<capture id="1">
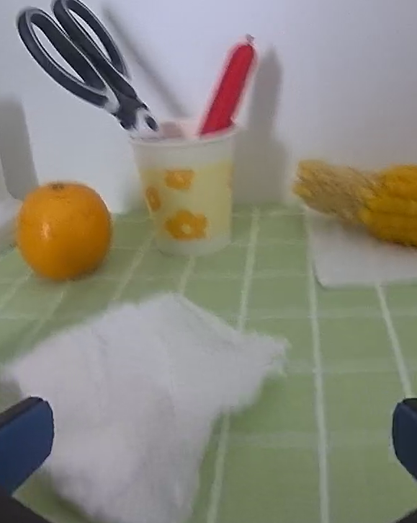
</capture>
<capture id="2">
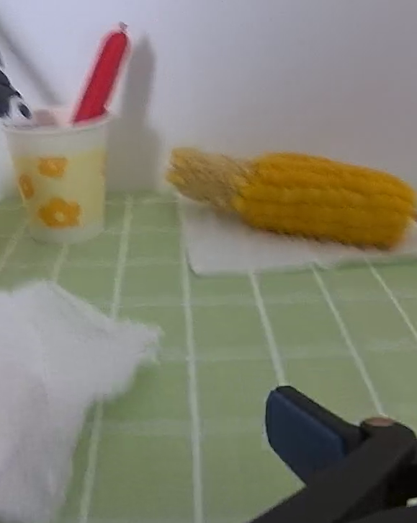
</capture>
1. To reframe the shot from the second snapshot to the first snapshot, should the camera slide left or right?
left
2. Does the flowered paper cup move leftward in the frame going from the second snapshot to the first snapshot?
no
